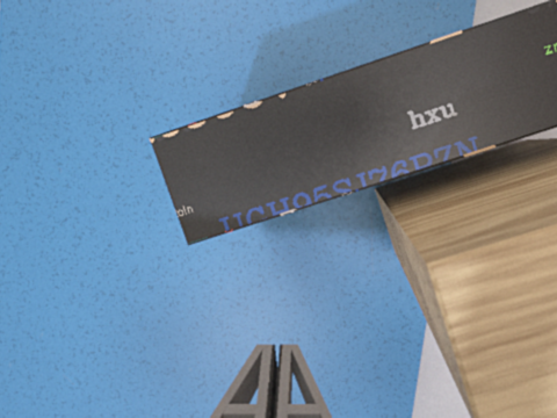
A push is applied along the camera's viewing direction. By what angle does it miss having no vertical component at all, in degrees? 79°
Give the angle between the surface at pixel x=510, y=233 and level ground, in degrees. 88°
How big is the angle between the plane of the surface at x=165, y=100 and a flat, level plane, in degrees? 0°
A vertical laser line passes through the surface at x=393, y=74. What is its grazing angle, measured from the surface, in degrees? 90°
